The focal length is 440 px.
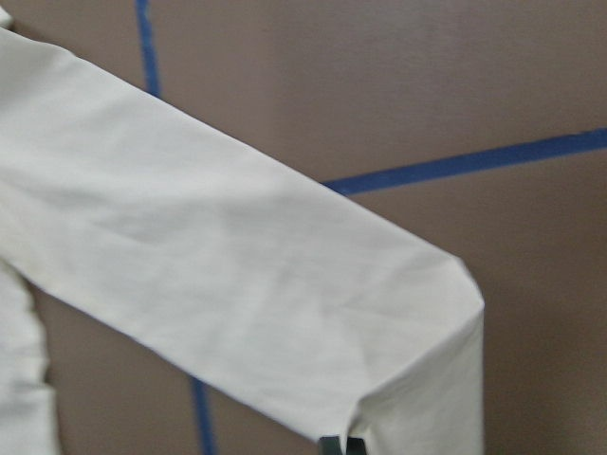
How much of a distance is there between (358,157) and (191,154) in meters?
0.104

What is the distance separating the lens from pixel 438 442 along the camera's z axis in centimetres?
19.4

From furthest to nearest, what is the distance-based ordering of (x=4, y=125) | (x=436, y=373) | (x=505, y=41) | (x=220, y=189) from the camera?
(x=4, y=125) → (x=220, y=189) → (x=505, y=41) → (x=436, y=373)

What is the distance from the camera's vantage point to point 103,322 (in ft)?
0.944

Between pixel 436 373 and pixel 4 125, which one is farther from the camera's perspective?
pixel 4 125

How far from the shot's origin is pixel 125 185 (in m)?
0.279

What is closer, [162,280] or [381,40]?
[381,40]

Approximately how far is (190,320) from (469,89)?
20.6 cm

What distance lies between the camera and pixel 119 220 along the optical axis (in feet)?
0.914

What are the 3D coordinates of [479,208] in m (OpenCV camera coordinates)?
(0.091, -0.009, 0.228)

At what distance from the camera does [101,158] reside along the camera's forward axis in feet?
0.944

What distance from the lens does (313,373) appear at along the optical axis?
24.5cm

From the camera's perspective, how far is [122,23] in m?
0.288

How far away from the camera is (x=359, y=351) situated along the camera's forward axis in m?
0.239

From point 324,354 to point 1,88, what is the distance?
0.292 meters

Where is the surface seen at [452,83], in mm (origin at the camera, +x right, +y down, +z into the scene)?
(79, -76, 233)

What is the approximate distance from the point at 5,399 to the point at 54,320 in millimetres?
69

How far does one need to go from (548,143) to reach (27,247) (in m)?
0.325

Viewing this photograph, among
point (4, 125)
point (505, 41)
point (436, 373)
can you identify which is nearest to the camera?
point (436, 373)

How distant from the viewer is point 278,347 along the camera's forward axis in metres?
0.252

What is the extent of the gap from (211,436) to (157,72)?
229mm

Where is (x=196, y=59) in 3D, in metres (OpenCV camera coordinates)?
(-0.067, -0.104, 0.273)

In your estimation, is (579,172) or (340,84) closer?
(579,172)
